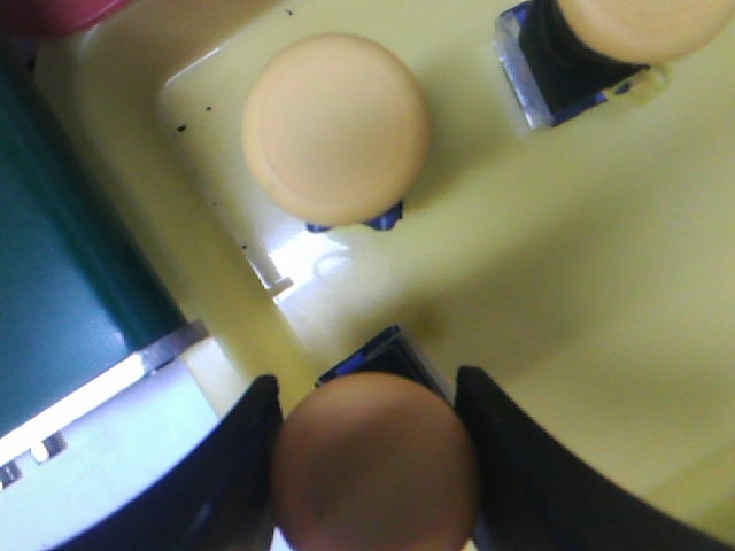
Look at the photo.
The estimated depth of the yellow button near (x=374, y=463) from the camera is 9.2 cm.
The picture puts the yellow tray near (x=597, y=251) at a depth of 18.6 cm.
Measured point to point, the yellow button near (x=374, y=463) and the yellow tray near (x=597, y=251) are 12.5 cm apart.
